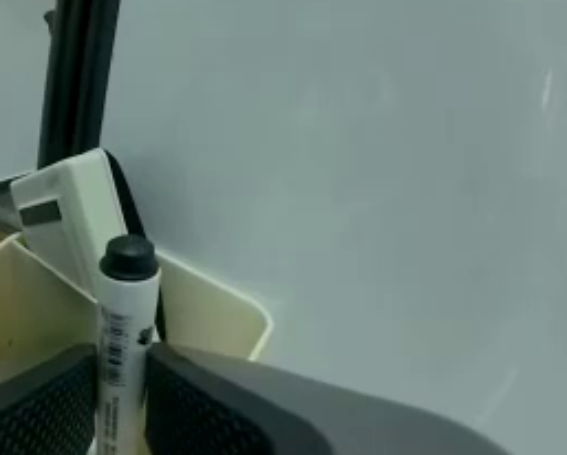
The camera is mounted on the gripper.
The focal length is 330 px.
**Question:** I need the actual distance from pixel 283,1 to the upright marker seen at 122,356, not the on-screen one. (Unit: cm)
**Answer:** 14.7 cm

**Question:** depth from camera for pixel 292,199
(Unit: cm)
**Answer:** 14.7 cm

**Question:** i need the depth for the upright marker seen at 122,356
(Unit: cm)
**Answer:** 9.5 cm

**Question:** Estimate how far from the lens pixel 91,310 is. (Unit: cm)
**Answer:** 12.2 cm

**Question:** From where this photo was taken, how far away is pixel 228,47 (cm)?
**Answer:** 13.5 cm

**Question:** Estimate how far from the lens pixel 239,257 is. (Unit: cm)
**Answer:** 15.8 cm

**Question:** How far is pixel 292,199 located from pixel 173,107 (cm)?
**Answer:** 7.0 cm

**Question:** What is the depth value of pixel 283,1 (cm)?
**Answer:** 12.6 cm

